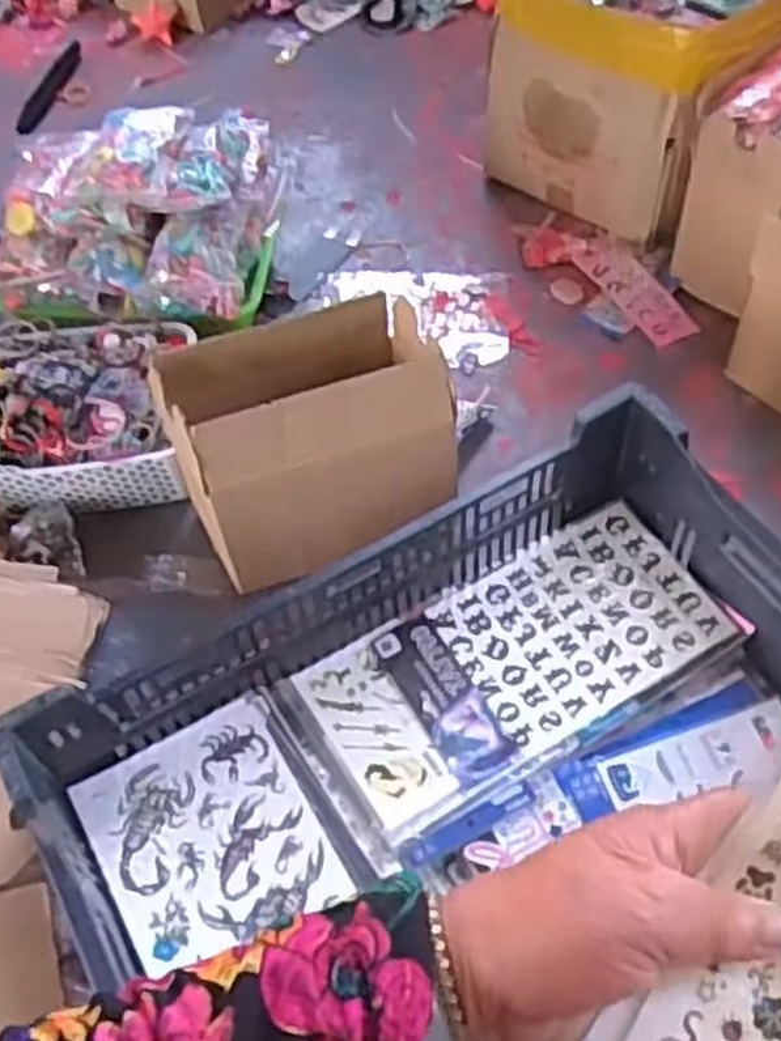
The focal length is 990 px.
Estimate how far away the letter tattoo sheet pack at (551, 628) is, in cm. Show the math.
Opposite edges: (430, 735), (694, 578)
Physical size ≈ 26.6 cm
Size in the image = sqrt((694 - 430)^2 + (735 - 578)^2) = 307 px
Distance = focal length * physical size / size in the image = 990 * 26.6 / 307 = 85.8 cm
